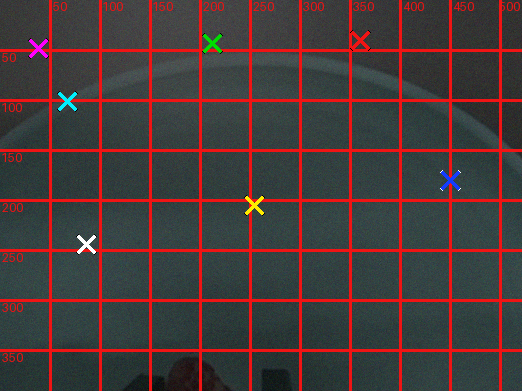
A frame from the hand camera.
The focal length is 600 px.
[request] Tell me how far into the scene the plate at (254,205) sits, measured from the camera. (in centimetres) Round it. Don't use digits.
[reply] seventeen centimetres
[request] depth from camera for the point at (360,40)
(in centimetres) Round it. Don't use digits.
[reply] sixteen centimetres
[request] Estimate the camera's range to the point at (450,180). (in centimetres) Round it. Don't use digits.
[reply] sixteen centimetres
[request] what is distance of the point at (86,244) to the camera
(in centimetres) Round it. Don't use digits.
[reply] sixteen centimetres
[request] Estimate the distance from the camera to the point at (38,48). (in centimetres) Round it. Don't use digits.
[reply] sixteen centimetres
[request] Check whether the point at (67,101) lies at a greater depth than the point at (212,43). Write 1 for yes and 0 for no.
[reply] 0
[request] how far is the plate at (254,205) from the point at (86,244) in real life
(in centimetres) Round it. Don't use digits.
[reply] five centimetres
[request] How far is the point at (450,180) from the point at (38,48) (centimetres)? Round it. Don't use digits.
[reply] twelve centimetres
